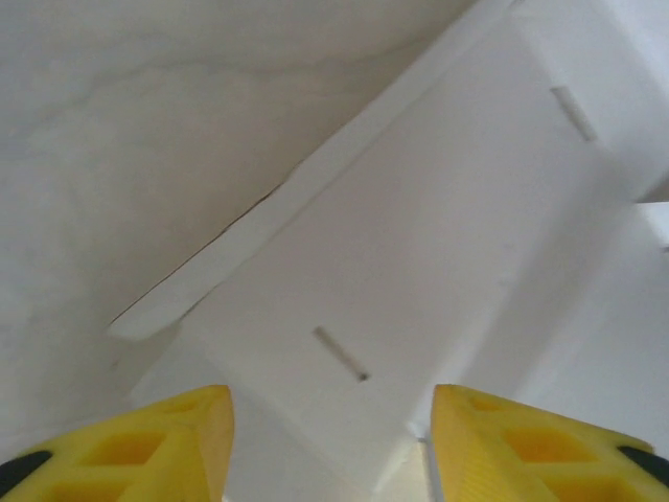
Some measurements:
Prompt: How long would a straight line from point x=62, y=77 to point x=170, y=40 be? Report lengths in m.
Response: About 0.052 m apart.

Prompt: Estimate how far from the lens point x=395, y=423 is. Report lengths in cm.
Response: 22.6 cm or so.

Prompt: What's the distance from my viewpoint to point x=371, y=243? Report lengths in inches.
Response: It's roughly 8.6 in from the lens.

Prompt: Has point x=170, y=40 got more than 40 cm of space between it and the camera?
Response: No.

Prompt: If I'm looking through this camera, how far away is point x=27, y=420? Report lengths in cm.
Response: Around 18.8 cm.

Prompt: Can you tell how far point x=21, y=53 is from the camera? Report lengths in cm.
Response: Roughly 18.1 cm from the viewpoint.

